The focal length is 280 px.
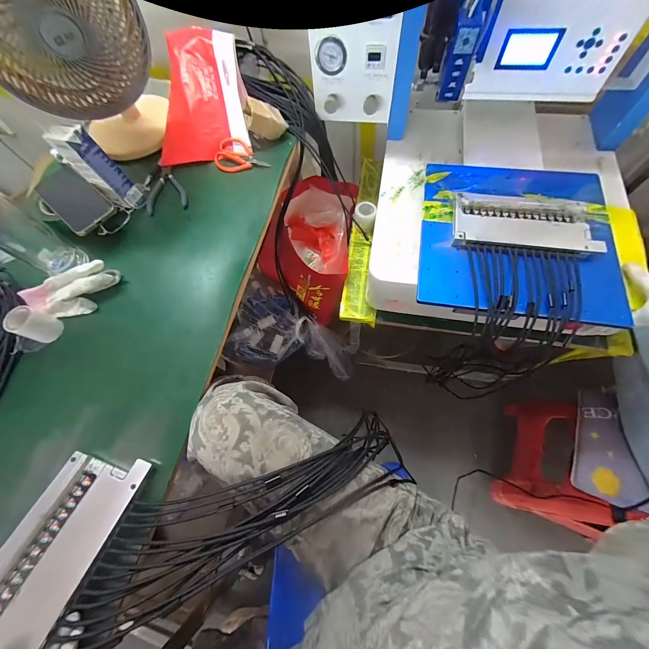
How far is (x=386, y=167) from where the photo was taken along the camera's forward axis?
1.999ft

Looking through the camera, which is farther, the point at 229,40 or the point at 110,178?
the point at 229,40

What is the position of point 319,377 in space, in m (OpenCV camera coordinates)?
(-0.017, 0.187, 1.008)

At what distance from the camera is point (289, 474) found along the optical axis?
0.35 metres

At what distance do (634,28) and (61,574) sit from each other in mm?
1068

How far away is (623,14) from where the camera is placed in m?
0.43

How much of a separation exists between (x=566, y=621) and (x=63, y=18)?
0.82 metres

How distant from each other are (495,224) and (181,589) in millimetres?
637

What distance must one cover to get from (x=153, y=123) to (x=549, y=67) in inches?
30.87

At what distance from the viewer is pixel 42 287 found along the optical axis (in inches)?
18.54

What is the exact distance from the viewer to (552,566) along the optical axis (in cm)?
20.1

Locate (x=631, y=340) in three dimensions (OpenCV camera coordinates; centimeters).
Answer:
(60.3, 3.2, 55.8)

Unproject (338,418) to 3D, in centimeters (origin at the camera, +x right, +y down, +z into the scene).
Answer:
(5.2, 34.0, 102.8)

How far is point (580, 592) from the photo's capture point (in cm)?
18.0

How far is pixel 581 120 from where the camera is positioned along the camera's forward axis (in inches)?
24.08

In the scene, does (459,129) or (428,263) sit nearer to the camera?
(428,263)

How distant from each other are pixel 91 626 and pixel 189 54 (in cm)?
87.1

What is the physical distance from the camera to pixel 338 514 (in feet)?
1.18

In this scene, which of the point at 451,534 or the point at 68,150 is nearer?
the point at 451,534

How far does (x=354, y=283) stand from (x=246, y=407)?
396 mm

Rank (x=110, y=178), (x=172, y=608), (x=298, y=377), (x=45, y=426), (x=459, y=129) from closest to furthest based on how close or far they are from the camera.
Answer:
1. (x=172, y=608)
2. (x=45, y=426)
3. (x=110, y=178)
4. (x=459, y=129)
5. (x=298, y=377)

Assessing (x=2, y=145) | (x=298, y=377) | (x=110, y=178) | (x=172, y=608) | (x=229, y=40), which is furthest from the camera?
(x=2, y=145)

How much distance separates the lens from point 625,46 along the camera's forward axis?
455mm
